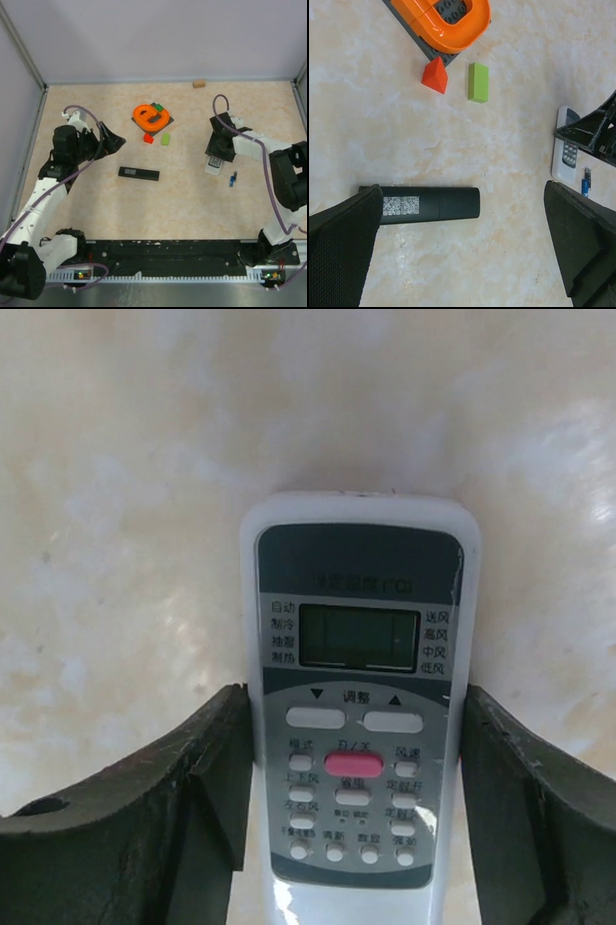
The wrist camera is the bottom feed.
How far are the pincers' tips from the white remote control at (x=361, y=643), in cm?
2.6 centimetres
